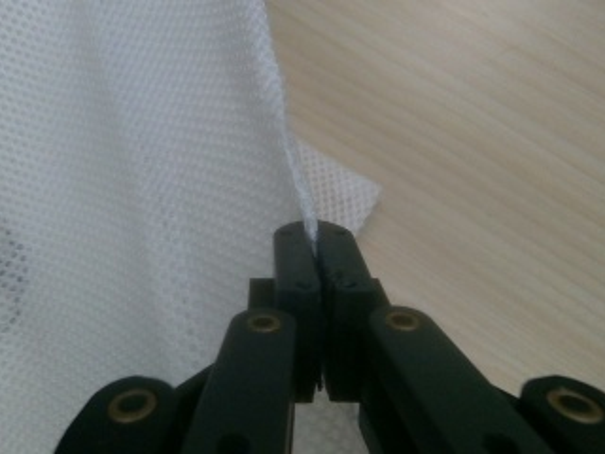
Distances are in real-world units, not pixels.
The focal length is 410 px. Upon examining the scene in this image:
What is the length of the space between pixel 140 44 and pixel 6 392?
0.15m

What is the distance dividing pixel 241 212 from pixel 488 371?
135mm

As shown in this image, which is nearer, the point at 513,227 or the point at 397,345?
the point at 397,345

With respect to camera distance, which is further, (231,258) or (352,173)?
(352,173)

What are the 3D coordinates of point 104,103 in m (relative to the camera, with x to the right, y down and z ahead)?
(-0.087, -0.055, 0.175)

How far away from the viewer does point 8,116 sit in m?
0.18

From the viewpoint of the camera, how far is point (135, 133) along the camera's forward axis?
6.65 inches

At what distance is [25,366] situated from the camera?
0.539 feet

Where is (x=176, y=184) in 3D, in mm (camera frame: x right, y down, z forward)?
(-51, -17, 161)

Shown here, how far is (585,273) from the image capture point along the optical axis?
205mm

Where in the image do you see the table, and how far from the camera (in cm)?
[515,122], 22.2 cm

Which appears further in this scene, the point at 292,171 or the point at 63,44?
the point at 63,44

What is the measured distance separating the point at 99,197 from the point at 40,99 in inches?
2.19

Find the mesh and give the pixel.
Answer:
[59,142]

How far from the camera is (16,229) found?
172mm

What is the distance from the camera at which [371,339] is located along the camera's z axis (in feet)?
0.23

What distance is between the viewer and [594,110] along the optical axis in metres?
0.23

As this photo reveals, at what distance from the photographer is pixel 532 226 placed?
20.9cm
